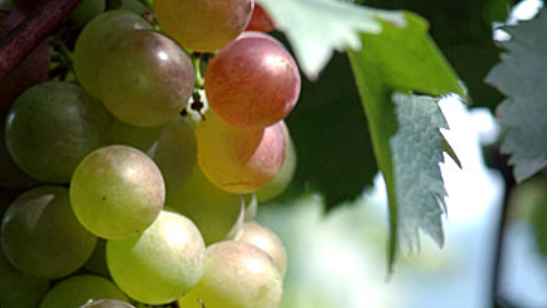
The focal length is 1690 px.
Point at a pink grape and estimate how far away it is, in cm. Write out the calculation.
Location: (253, 82)
Edges: (207, 94), (298, 70)
Span in pixels = √((298 − 207)² + (94 − 70)²) = 94 px
Actual span ≈ 1.7 cm
Depth = focal length × actual span / span in pixels = 1690 × 1.7 / 94 = 30.6 cm
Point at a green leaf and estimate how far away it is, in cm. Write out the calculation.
Location: (412, 119)
Edges: (406, 12), (415, 241)
Span in pixels = √((415 − 406)² + (241 − 12)²) = 229 px
Actual span ≈ 3.7 cm
Depth = focal length × actual span / span in pixels = 1690 × 3.7 / 229 = 27.3 cm
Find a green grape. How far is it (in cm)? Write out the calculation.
Location: (54, 130)
Edges: (14, 159), (95, 98)
Span in pixels = √((95 − 14)² + (159 − 98)²) = 101 px
Actual span ≈ 1.8 cm
Depth = focal length × actual span / span in pixels = 1690 × 1.8 / 101 = 30.1 cm
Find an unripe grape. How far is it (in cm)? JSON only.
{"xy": [199, 2], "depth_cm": 30.3}
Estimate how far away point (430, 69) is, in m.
0.264
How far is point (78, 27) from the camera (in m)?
0.320
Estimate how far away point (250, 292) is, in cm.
31.4
